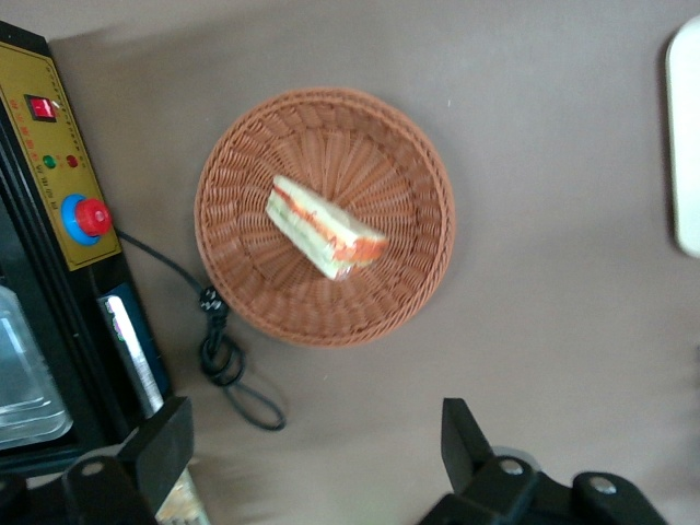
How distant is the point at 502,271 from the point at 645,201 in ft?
0.615

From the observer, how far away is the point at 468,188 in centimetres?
51.6

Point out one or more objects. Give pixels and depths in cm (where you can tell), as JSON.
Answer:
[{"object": "round reddish-brown basket", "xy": [427, 275], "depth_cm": 49.2}, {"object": "red button", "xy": [94, 217], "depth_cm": 49.0}, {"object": "looped black cable", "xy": [224, 362]}, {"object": "sandwich", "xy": [325, 230], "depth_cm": 43.0}, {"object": "cream-beige tray", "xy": [688, 153]}]

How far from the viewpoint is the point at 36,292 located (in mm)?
417

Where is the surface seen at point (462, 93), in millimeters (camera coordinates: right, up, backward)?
(126, 202, -489)

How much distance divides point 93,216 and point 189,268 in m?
0.126

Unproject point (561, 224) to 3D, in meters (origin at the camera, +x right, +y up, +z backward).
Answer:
(0.258, 0.054, -0.523)

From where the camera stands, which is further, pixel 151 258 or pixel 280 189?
pixel 151 258

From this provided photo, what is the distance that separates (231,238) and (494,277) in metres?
0.336

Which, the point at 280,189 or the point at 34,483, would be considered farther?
the point at 34,483

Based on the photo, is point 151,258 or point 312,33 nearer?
point 312,33

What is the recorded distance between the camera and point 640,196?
0.510m

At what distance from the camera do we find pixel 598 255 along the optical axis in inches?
20.89

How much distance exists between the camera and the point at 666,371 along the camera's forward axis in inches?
22.32

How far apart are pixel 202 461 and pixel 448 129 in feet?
1.918

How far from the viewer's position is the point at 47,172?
1.448 ft

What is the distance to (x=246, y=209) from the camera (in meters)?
0.523

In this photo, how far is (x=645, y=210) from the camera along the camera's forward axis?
0.514 metres
